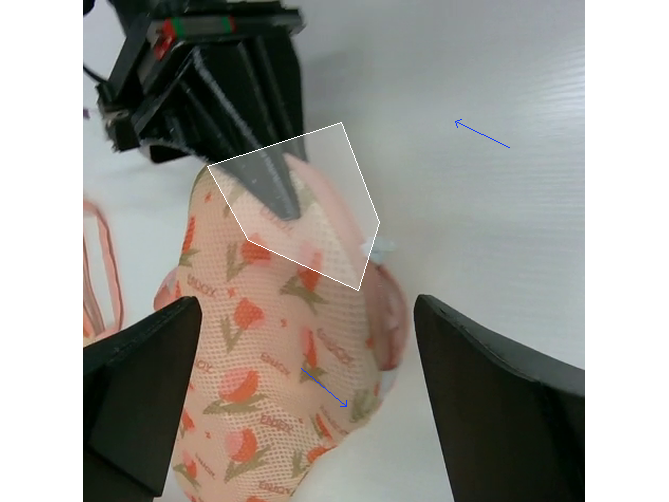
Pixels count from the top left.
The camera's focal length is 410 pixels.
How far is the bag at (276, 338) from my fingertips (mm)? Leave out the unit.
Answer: 76
